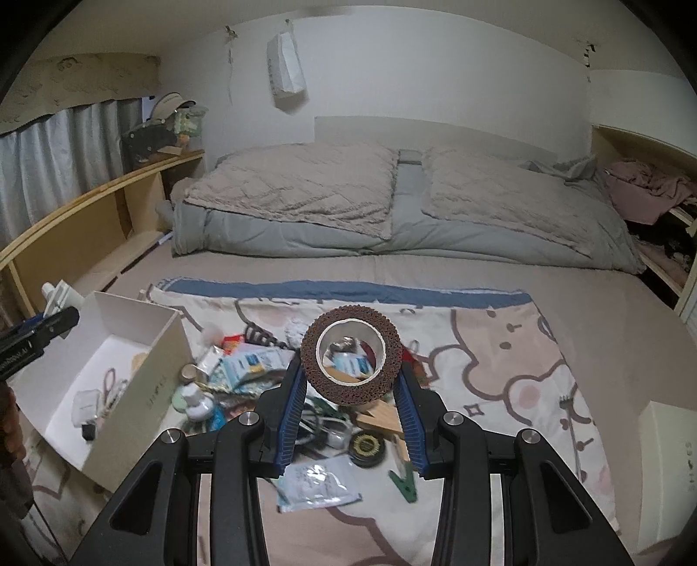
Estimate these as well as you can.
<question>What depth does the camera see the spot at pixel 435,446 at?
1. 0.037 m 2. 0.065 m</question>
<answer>2. 0.065 m</answer>
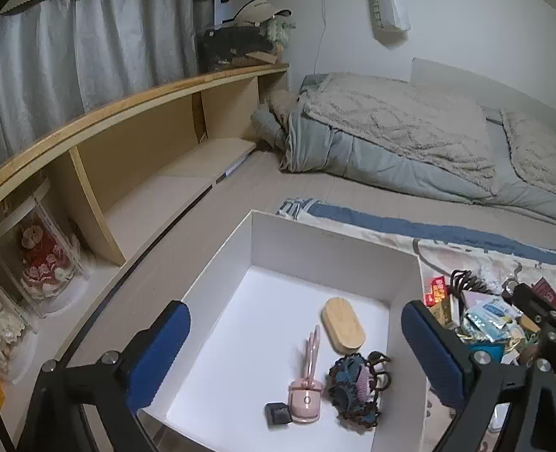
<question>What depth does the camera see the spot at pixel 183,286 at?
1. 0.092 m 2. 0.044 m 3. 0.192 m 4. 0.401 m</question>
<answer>4. 0.401 m</answer>
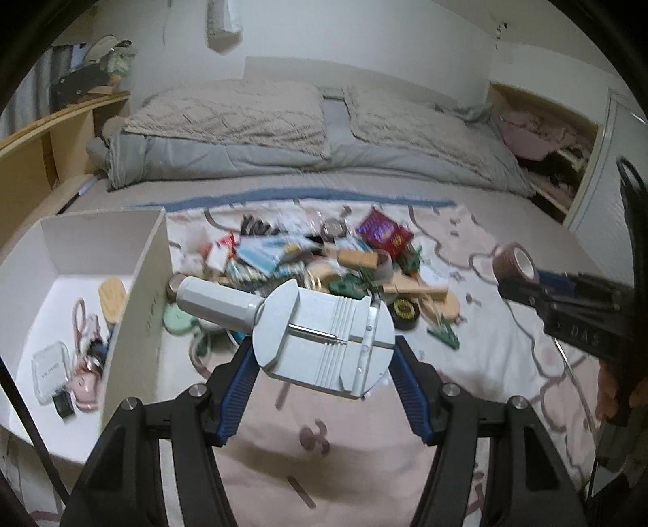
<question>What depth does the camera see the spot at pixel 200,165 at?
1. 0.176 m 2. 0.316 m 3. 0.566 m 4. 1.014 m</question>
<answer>3. 0.566 m</answer>
